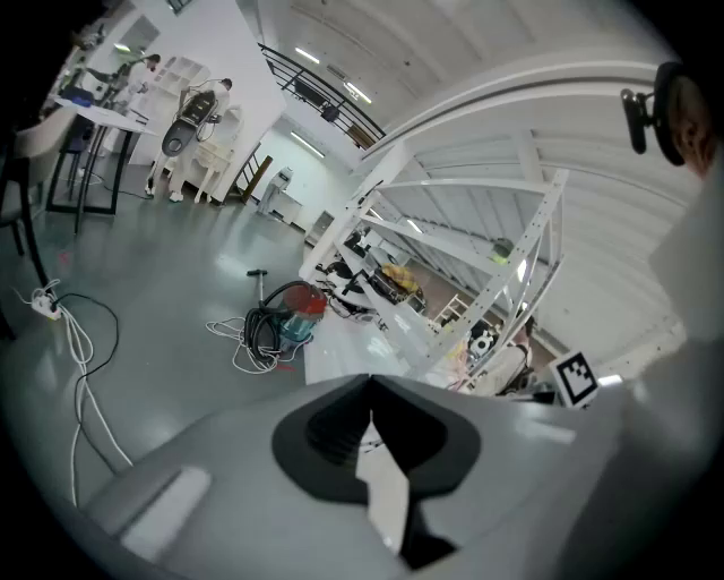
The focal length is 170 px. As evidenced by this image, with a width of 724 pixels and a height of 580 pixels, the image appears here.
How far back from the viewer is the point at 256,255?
197.9cm

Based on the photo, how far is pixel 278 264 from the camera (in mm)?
2208

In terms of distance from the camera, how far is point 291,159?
4059 mm

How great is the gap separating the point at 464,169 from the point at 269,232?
3.56 m

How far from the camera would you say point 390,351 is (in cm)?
136.0

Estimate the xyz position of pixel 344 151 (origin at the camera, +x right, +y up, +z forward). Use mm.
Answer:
(-572, 3763, 3867)

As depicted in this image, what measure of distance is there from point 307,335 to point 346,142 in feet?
16.39

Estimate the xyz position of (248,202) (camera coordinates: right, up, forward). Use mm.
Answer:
(-3277, 2452, 3915)

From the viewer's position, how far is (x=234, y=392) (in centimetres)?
64.6

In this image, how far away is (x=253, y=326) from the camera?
3.014ft

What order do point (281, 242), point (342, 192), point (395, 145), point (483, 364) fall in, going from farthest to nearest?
point (342, 192)
point (281, 242)
point (395, 145)
point (483, 364)

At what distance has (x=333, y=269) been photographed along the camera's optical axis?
2088mm

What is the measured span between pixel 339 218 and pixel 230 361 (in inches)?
79.74

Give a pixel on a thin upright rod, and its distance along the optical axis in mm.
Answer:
(261, 289), 1486 mm

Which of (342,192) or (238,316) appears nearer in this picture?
(238,316)

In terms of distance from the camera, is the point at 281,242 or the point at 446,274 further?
the point at 281,242

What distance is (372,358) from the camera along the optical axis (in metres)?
1.12

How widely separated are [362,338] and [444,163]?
2697 mm
